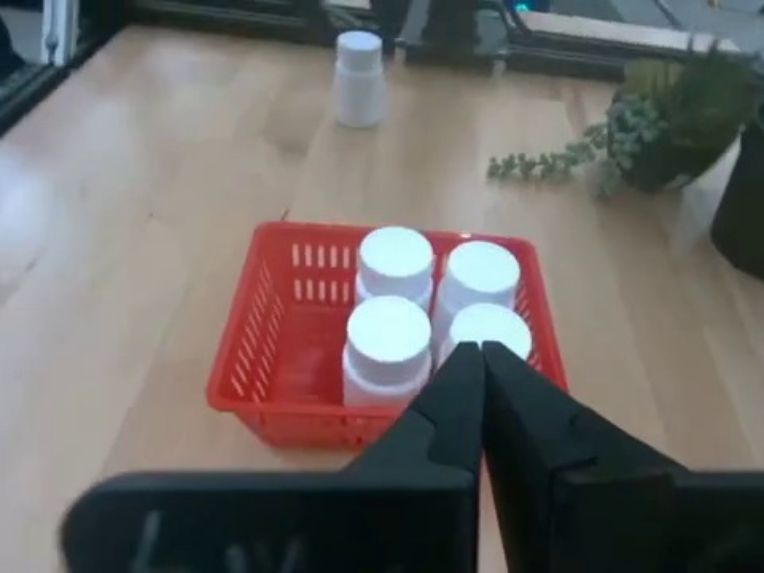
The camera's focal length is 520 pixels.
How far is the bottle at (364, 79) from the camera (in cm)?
44.3
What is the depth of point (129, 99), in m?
0.454
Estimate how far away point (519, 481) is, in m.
0.076
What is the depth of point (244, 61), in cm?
52.7
